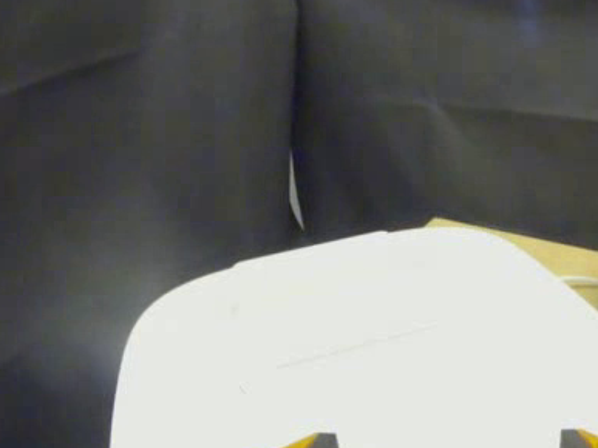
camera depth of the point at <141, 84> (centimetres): 68
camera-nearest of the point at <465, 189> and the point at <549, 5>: point at <549, 5>
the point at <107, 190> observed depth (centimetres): 69
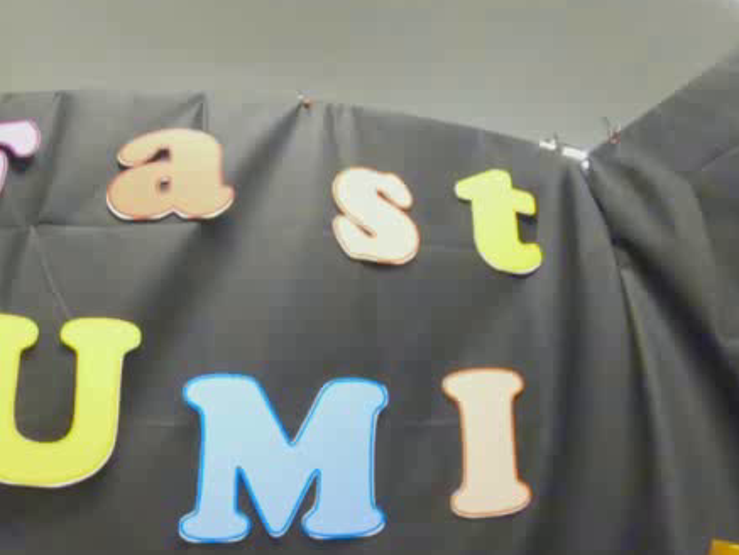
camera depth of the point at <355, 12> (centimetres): 218
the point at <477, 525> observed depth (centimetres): 90
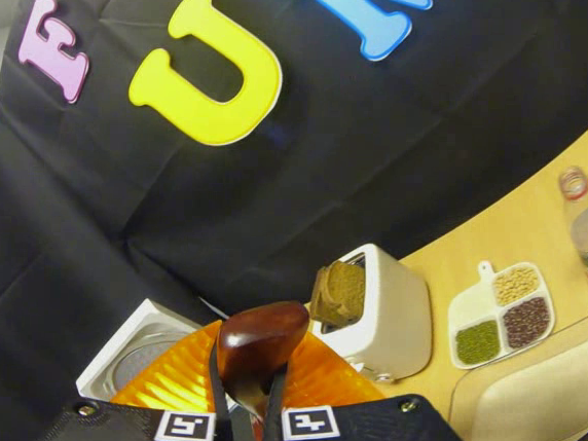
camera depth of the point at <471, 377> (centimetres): 37
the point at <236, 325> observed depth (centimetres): 10
